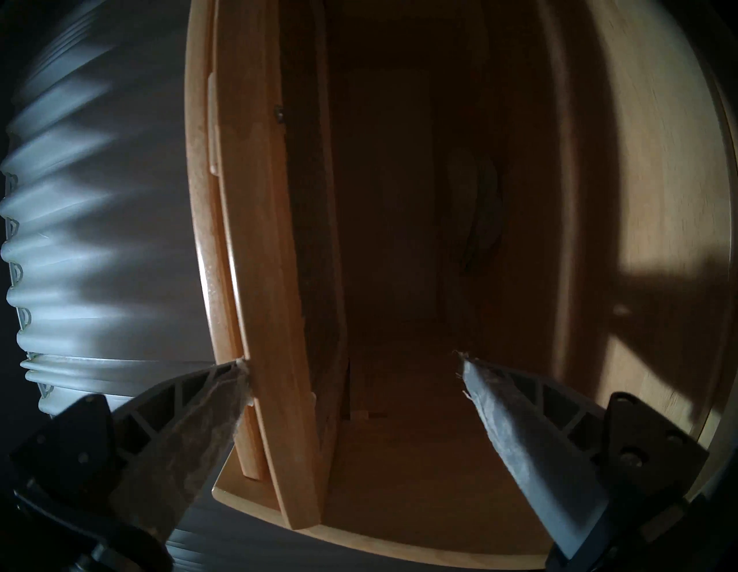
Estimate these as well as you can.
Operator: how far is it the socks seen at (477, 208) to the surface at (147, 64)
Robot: 1.304 metres.
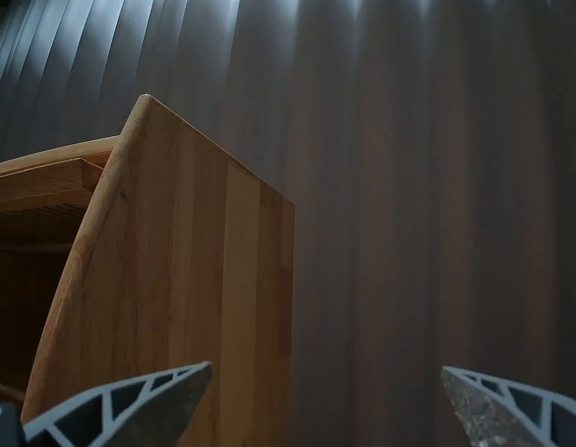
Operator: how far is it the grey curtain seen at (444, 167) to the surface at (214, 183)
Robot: 0.807 metres.
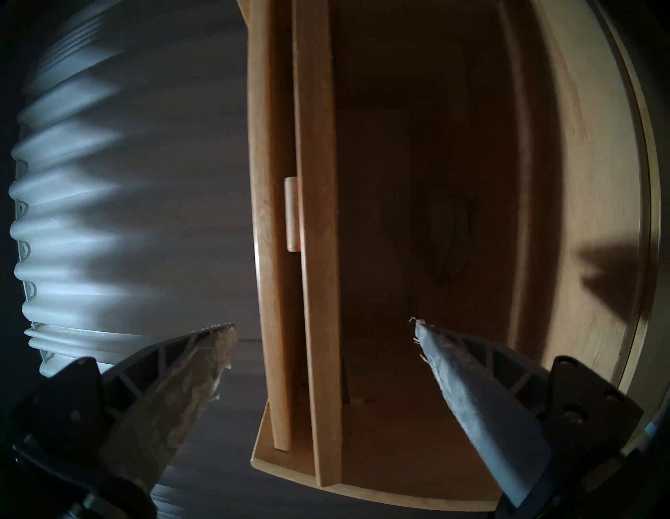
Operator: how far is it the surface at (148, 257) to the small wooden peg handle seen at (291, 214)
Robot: 1.140 metres.
